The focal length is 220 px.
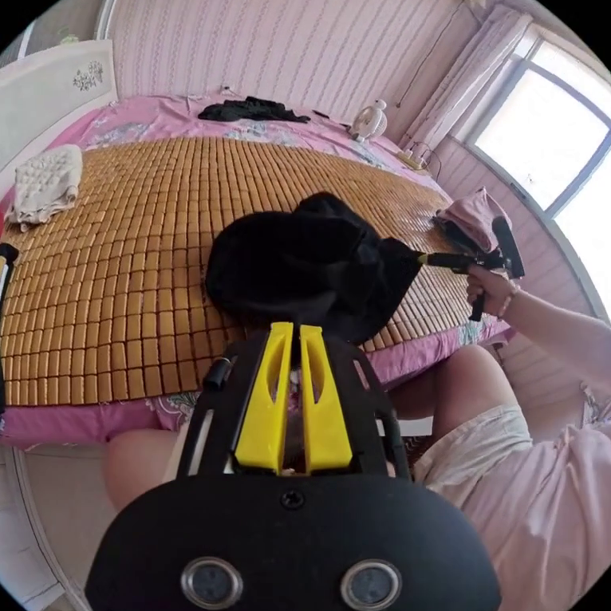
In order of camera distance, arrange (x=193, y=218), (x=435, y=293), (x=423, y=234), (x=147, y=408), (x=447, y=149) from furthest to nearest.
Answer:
(x=447, y=149) > (x=423, y=234) > (x=435, y=293) > (x=193, y=218) > (x=147, y=408)

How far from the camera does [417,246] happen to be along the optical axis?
726mm

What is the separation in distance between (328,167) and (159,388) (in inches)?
38.26

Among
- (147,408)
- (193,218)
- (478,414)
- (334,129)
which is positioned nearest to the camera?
(147,408)

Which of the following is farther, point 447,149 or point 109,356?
point 447,149

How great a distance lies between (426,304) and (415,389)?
282 millimetres

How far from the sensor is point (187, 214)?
466mm

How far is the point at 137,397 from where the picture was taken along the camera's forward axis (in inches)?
9.93

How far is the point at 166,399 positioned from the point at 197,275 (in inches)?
8.88

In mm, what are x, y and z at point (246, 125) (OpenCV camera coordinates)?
(-289, -920, 916)

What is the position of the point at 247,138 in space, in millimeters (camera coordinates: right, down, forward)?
(-248, -740, 820)

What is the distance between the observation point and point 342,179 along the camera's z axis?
831 millimetres

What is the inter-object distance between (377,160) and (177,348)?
1.461 metres

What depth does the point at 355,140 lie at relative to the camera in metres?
1.309

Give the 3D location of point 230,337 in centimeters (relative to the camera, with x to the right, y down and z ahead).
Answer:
(-12.2, 5.0, 34.9)

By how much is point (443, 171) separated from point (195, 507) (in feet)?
9.003

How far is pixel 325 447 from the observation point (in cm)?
6.1

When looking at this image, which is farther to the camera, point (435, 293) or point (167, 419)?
point (435, 293)

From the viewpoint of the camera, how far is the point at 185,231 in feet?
1.423

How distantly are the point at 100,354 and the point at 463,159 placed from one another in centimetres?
280.9

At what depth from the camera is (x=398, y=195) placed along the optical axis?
96.1cm

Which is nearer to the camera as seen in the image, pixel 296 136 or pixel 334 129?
pixel 296 136

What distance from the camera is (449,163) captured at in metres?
1.776
